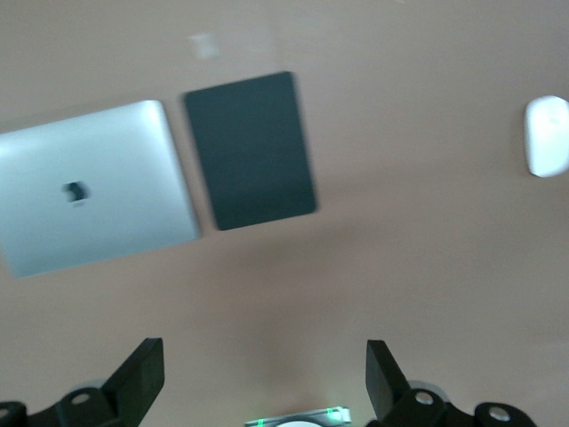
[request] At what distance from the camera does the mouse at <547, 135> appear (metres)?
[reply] In camera coordinates, the mouse at <547, 135> has a depth of 0.494 metres.
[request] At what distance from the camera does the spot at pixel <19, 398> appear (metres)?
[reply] In camera coordinates, the spot at pixel <19, 398> has a depth of 0.615 metres.
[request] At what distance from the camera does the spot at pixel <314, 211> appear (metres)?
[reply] In camera coordinates, the spot at pixel <314, 211> has a depth of 0.529 metres.
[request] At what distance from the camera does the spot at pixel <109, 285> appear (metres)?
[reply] In camera coordinates, the spot at pixel <109, 285> has a depth of 0.555 metres.
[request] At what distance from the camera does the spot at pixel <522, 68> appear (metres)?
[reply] In camera coordinates, the spot at pixel <522, 68> has a depth of 0.479 metres.
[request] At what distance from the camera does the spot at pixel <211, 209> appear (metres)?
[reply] In camera coordinates, the spot at pixel <211, 209> has a depth of 0.523 metres.
